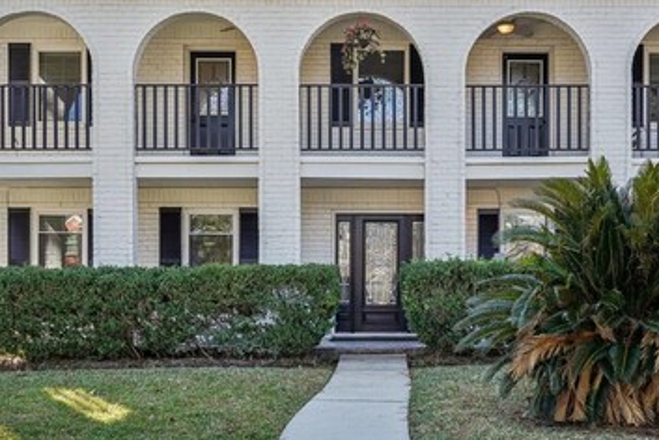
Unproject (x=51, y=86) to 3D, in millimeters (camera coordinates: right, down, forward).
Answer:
(-4638, -2228, 13252)

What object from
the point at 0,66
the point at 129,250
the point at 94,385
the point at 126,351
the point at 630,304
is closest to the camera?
the point at 630,304

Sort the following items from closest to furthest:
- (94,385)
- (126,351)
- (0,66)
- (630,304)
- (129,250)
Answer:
1. (630,304)
2. (94,385)
3. (126,351)
4. (129,250)
5. (0,66)

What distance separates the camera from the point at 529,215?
46.4 ft

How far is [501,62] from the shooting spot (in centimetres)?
1432

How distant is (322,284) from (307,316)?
0.48 m

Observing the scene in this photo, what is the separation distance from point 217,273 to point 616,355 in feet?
20.1

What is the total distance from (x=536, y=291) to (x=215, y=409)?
3018 millimetres

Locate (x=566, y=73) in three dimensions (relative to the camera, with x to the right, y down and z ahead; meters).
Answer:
(4.46, -2.75, 14.14)

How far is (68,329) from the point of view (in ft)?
35.1

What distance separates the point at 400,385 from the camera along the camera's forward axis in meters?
8.49

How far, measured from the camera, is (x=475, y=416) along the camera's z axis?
6451 mm

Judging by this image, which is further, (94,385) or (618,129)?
(618,129)

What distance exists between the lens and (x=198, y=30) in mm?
14711

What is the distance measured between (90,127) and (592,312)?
10178 mm

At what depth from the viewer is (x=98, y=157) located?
1294 cm

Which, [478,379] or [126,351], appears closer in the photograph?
[478,379]

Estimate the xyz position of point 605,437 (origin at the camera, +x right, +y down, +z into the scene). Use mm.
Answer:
(2084, 1640, 5569)

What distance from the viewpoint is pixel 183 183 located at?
1380 cm

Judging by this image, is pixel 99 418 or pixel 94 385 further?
pixel 94 385

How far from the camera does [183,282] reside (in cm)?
1058

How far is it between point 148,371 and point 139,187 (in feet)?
17.5

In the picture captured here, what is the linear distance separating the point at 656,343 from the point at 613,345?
32cm
